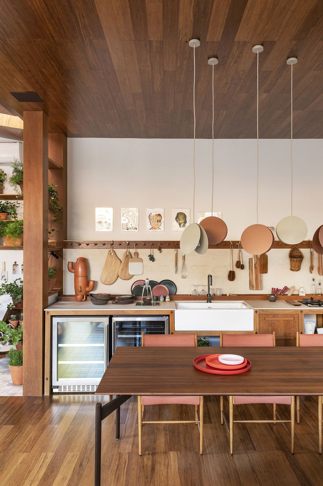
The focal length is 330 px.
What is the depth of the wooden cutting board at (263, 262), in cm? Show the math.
Edge pixels: (263, 253), (263, 273)
Actual size ≈ 28.1 cm
Size in the image = 273 - 253 = 20 px
Depth = focal length * actual size / size in the image = 330 * 28.1 / 20 = 463.6 cm
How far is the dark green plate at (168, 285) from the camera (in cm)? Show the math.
Edge pixels: (162, 280), (175, 294)
Actual size ≈ 26.2 cm
Size in the image = sqrt((175 - 162)^2 + (294 - 280)^2) = 19 px
Depth = focal length * actual size / size in the image = 330 * 26.2 / 19 = 455.1 cm
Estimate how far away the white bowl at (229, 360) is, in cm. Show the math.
Edge pixels: (218, 358), (244, 360)
Actual size ≈ 18.7 cm
Size in the image = sqrt((244 - 218)^2 + (360 - 358)^2) = 26 px
Depth = focal length * actual size / size in the image = 330 * 18.7 / 26 = 237.3 cm
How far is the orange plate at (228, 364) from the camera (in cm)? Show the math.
Edge pixels: (205, 361), (247, 361)
Actual size ≈ 28.4 cm
Size in the image = 247 - 205 = 42 px
Depth = focal length * actual size / size in the image = 330 * 28.4 / 42 = 223.1 cm
